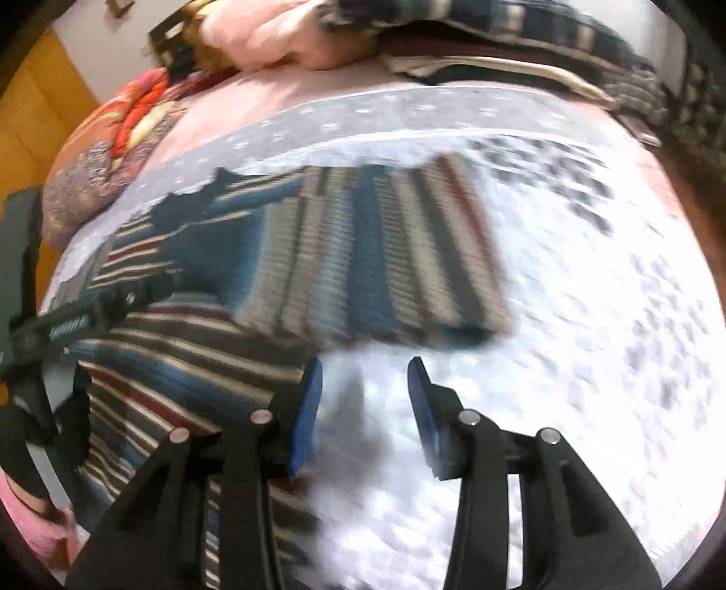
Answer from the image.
(1) Of the spot at pixel x=433, y=184 and the spot at pixel x=557, y=337, which is a longer way from the camera?
Solution: Looks like the spot at pixel x=433, y=184.
(2) The spot at pixel x=509, y=233 and the spot at pixel x=382, y=174: how much farther off is the second one, in cm? Round it.
Solution: Roughly 4 cm.
(3) I want to know how far the spot at pixel x=510, y=234 is from the camera. Give it in cm. Round it.
Solution: It's roughly 20 cm from the lens.
